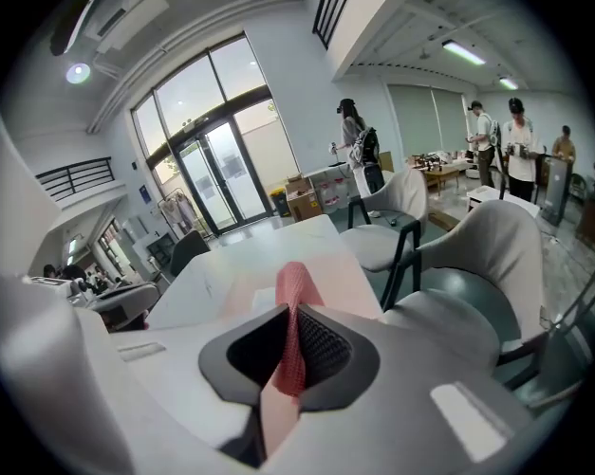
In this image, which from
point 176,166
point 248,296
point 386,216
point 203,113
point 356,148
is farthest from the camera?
point 176,166

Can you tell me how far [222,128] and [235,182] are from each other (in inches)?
46.21

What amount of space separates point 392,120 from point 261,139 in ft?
8.692

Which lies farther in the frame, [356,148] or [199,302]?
[356,148]

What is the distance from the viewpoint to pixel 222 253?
56.3cm

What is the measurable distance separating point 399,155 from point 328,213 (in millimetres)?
2093

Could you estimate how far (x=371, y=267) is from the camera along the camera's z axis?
0.626 meters

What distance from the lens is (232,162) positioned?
8.638ft

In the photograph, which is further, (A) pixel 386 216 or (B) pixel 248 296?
(A) pixel 386 216

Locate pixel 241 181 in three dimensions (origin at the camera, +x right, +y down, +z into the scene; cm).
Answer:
(-119.0, -119.2, 283.1)

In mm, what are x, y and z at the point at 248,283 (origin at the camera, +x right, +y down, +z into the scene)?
(-126, 117, 350)

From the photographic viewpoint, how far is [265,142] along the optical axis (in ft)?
8.167

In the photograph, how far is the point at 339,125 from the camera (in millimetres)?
2141

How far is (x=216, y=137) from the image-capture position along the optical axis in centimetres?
235.6

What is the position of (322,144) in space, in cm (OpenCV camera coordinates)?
(44.9, -167.5, 230.9)

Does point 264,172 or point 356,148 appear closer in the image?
point 356,148

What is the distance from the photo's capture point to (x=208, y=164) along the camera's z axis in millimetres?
2569

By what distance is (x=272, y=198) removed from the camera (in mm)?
2727

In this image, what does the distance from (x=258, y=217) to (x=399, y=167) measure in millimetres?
3296

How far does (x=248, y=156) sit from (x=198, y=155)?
3.689ft

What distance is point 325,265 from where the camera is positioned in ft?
1.018

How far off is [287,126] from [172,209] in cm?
301.1

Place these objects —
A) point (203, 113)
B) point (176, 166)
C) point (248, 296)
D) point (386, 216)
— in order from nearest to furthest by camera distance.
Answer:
1. point (248, 296)
2. point (386, 216)
3. point (203, 113)
4. point (176, 166)
